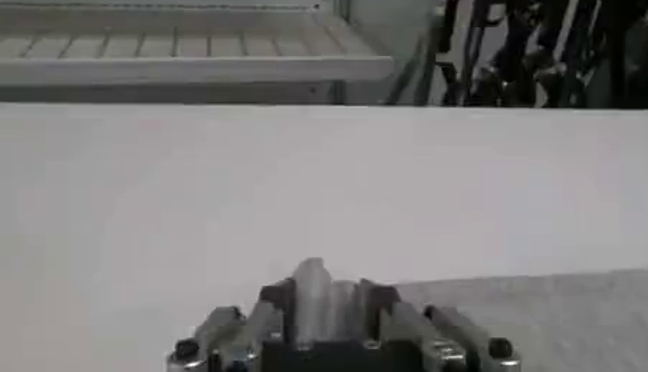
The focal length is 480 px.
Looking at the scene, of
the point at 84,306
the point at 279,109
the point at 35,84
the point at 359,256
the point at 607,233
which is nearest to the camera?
the point at 84,306

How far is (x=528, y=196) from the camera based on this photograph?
1.116 ft

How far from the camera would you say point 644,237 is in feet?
1.00

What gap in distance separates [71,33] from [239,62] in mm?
337

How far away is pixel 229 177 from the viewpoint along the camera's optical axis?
328 millimetres

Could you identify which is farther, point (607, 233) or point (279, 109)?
point (279, 109)

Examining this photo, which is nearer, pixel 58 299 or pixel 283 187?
pixel 58 299

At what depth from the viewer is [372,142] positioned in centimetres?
39.5

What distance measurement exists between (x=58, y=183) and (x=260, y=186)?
13.3 cm

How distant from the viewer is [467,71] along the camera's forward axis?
0.97 metres

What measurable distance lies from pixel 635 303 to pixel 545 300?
0.160ft

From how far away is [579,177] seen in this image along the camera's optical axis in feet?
1.21

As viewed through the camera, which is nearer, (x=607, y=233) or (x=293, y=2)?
(x=607, y=233)

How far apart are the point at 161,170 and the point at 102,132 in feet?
0.27

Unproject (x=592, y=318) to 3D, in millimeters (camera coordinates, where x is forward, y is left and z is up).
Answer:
(238, -132, -65)

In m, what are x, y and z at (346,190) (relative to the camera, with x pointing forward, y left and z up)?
(0.326, -0.015, -0.003)

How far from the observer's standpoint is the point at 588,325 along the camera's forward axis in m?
0.23

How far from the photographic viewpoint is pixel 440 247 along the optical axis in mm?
279

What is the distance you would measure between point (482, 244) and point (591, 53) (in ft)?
3.84

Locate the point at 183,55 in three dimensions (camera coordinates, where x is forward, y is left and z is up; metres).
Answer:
(0.780, 0.236, 0.219)

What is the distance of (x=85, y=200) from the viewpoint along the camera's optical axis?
11.40 inches

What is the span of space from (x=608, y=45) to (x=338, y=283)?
1228 mm

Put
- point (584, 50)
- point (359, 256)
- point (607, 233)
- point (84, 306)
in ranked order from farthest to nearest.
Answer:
point (584, 50)
point (607, 233)
point (359, 256)
point (84, 306)
